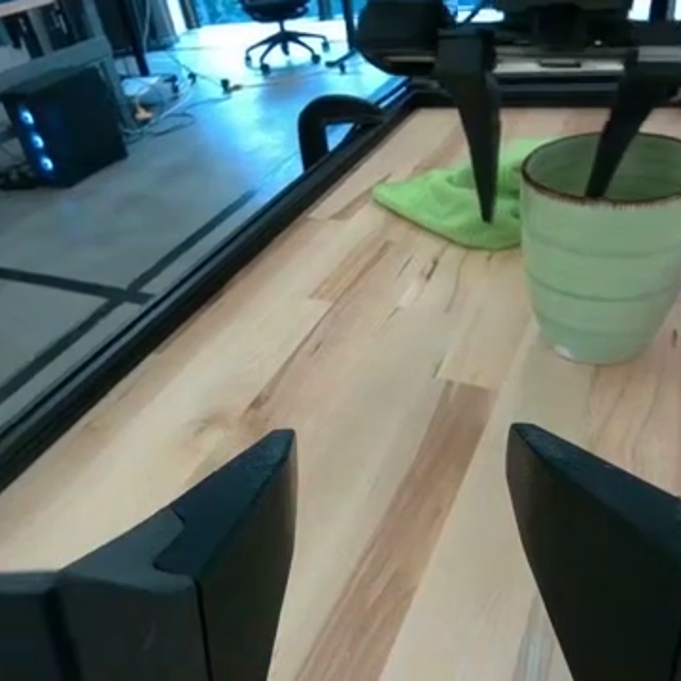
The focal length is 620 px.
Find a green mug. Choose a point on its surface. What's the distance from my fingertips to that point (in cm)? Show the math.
Where the fingertips would meet: pixel (399, 453), depth ≈ 11.0 cm
Green mug: pixel (611, 246), depth ≈ 27.9 cm
Ahead = object depth - fingertip depth = 27.9 - 11.0 = 16.9 cm
Right of the fingertips ≈ 11.3 cm
Down from the fingertips ≈ -6.5 cm
Total distance = √(ahead² + right² + down²) = √(16.9² + 11.3² + (-6.5)²) = 21.3 cm
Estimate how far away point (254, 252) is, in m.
0.499
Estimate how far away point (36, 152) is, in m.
3.149
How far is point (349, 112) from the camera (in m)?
0.670
